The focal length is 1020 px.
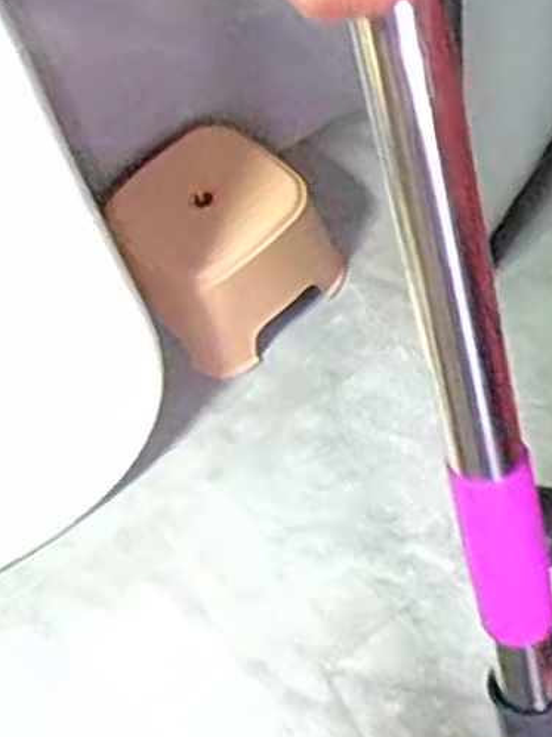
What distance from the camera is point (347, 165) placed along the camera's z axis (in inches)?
59.27

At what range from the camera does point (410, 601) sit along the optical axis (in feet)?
4.08

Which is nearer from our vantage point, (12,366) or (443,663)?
(443,663)

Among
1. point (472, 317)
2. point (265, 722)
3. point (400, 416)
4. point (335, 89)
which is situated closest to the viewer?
point (472, 317)

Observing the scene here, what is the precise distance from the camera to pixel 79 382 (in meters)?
1.39

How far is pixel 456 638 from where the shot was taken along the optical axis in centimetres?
121.3

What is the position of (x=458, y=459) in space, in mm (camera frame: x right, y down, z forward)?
(58, 28, 324)

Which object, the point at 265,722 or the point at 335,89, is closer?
the point at 265,722

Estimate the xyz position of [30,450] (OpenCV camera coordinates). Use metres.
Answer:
(-0.327, 0.108, 1.382)

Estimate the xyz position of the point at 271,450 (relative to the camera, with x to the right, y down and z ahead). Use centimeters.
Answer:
(-0.5, 10.9, 139.1)

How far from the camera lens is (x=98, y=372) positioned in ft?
4.55

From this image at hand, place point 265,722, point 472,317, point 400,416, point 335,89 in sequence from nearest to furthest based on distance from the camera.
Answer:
1. point 472,317
2. point 265,722
3. point 400,416
4. point 335,89

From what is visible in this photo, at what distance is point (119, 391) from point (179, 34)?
48.9cm

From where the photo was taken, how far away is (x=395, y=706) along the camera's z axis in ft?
3.90

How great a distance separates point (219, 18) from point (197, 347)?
45.7 cm

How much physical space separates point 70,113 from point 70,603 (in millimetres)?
618

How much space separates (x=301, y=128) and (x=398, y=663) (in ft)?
2.77

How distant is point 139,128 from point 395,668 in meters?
0.79

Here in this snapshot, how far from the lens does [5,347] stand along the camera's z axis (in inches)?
53.67

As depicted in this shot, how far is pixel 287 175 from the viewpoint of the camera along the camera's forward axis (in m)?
1.35

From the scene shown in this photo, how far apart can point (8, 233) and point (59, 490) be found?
35.4 cm

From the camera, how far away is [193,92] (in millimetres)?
1442

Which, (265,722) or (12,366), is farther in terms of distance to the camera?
(12,366)
